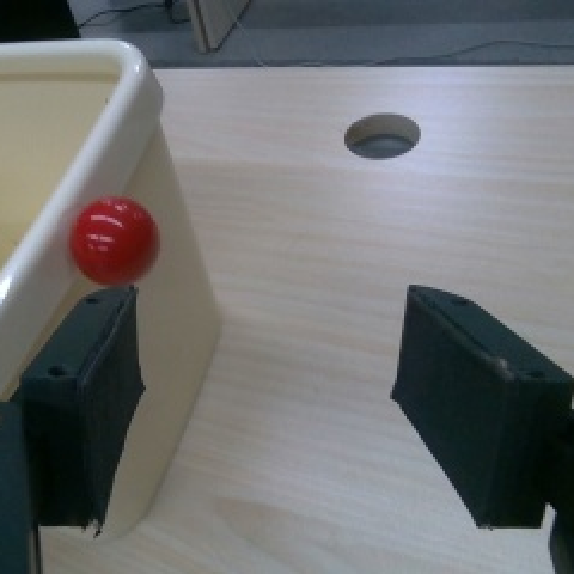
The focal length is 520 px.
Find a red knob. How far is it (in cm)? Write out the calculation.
Location: (113, 242)
Endpoints: (70, 241), (156, 241)
Size in the image = 156 - 70 = 86 px
Real size ≈ 2.4 cm
Distance from the camera = focal length · real size / size in the image = 520 · 2.4 / 86 = 14.5 cm
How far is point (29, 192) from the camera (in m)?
0.278
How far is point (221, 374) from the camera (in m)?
0.273
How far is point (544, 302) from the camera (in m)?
0.256
